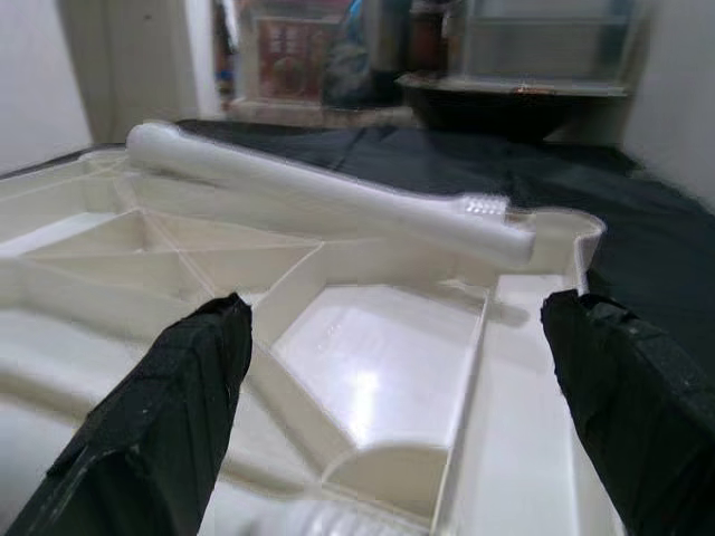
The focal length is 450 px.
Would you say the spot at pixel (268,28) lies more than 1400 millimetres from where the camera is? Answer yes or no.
no
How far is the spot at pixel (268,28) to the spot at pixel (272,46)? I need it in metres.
0.039 metres
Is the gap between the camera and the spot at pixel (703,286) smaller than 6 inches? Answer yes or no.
no
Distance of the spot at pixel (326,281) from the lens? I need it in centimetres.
30.8 centimetres
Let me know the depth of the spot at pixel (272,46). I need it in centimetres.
109.3 centimetres
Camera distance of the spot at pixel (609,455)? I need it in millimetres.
80 millimetres
